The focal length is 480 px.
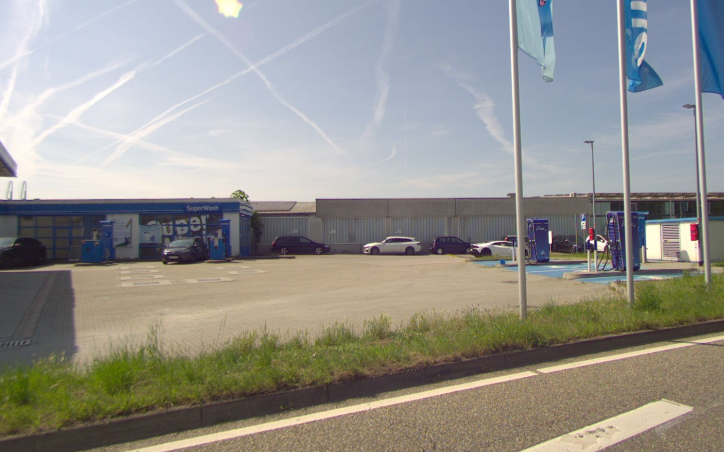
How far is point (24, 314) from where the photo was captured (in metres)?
10.9

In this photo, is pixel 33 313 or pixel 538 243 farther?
pixel 538 243

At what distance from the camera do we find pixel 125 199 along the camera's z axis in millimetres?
31820

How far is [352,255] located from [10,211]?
22322 millimetres

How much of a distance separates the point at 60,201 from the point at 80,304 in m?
23.1

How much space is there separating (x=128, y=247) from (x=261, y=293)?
2168 cm

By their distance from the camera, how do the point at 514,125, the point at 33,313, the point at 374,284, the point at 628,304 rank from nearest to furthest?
the point at 514,125 < the point at 628,304 < the point at 33,313 < the point at 374,284

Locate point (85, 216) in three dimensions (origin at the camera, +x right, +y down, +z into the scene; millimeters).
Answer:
(-17837, -613, 31786)

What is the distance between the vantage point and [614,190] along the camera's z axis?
4359cm

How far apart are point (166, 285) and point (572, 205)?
36665mm

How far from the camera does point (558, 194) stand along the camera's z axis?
50.4 metres

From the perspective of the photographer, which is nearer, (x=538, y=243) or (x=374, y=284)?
(x=374, y=284)

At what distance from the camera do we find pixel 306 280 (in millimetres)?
17348

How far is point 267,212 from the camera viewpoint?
40.9m

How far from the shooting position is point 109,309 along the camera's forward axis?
1148cm

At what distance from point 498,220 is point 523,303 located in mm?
32342

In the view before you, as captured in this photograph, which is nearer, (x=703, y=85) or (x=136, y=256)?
(x=703, y=85)

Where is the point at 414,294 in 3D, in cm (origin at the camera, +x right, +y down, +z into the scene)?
(146, 183, 1339)

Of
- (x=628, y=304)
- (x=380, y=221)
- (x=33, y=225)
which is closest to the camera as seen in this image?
(x=628, y=304)

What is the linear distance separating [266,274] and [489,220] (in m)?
26.8

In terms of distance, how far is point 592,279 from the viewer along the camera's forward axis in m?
16.5

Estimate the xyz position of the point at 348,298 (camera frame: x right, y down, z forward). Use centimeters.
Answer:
(-34, 180, 1245)

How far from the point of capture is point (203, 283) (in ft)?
54.6
